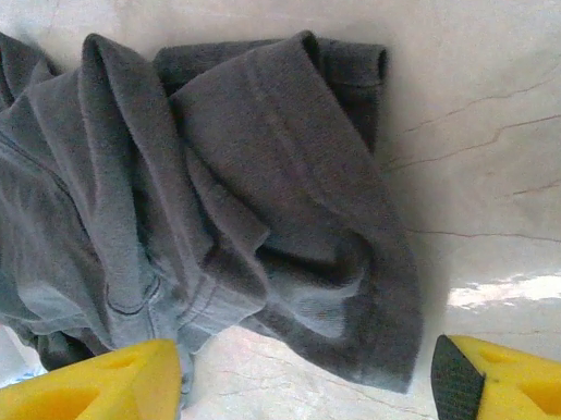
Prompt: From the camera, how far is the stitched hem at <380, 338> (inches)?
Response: 5.7

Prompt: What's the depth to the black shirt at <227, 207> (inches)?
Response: 5.2

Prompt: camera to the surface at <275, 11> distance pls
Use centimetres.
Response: 13.0

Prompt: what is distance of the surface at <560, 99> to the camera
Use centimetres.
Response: 9.2

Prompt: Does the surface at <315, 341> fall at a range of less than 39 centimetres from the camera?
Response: yes

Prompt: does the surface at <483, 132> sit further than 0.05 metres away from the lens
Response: yes

